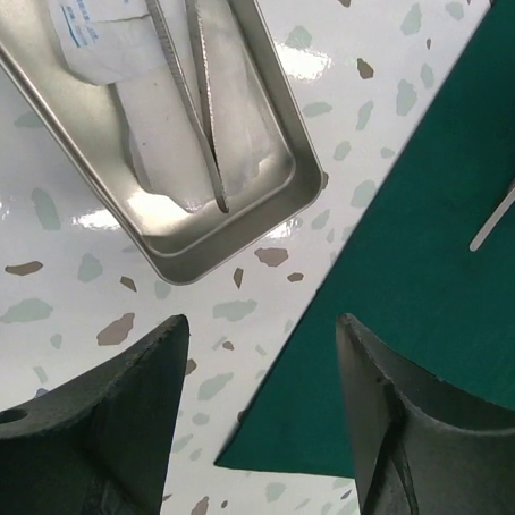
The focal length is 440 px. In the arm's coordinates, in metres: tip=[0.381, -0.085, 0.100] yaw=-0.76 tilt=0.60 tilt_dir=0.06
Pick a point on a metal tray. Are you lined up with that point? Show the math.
Metal tray: pixel (1, 5)
Where the gripper would land if lowered straight down: (195, 231)
Gap right in the picture ~ -0.063 m
Gap up in the picture ~ 0.096 m
Picture right, in the arm's axes = (cos(yaw), sin(yaw)) = (cos(-0.76), sin(-0.76)) = (0.725, -0.689)
Picture up, in the arm's axes = (-sin(yaw), cos(yaw)) = (0.689, 0.725)
Move = gap right * picture right + gap up * picture up = -0.063 * (0.725, -0.689) + 0.096 * (0.689, 0.725) = (0.020, 0.113) m
Target = tip + move = (0.381, -0.085) + (0.020, 0.113) = (0.401, 0.028) m
Distance to move = sqrt(0.020**2 + 0.113**2) = 0.115 m
Lined up (within 0.02 m)? 0.115 >= 0.02, so no
